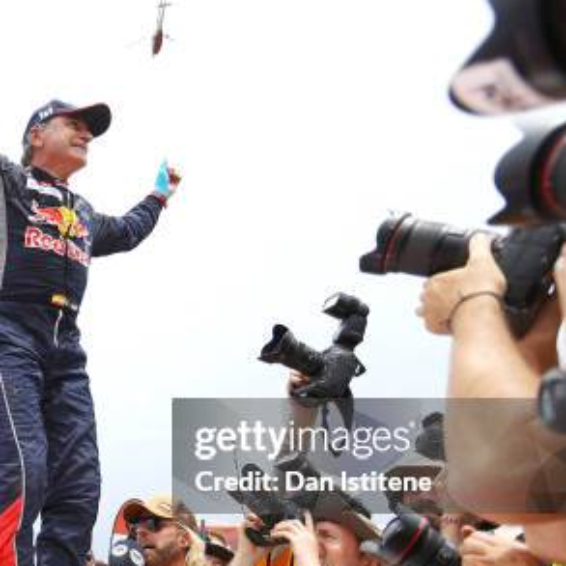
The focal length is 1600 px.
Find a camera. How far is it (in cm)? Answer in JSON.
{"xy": [452, 254], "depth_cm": 233.5}
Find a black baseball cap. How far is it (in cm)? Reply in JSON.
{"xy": [66, 109], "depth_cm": 441.4}
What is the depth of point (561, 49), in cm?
165.2
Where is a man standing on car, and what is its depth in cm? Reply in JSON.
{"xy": [31, 344], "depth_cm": 405.9}
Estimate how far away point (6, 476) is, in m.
3.811
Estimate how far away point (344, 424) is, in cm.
361.8
